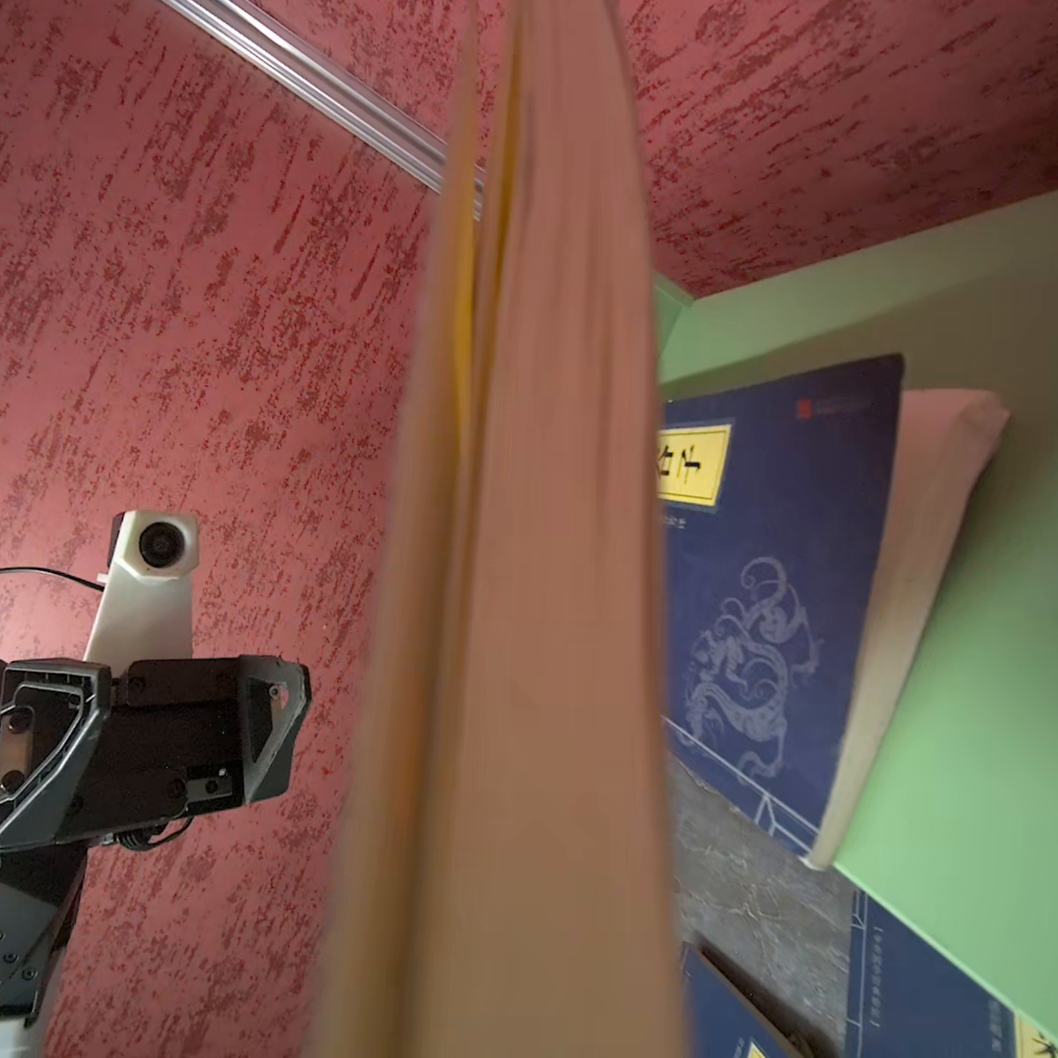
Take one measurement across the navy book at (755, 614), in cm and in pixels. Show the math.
Real size ≈ 13.0 cm
Endpoints: (731, 800), (786, 378)
Size in pixels = √((786 - 731)² + (800 - 378)²) = 426 px
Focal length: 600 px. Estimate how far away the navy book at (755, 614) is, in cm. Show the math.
Distance from the camera = focal length × real size / size in pixels = 600 × 13.0 / 426 = 18.3 cm
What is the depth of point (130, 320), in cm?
58.7
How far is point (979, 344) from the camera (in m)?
0.182
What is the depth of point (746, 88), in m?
0.401
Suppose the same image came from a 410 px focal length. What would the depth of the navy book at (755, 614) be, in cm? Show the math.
Distance from the camera = focal length × real size / size in pixels = 410 × 13.0 / 426 = 12.5 cm
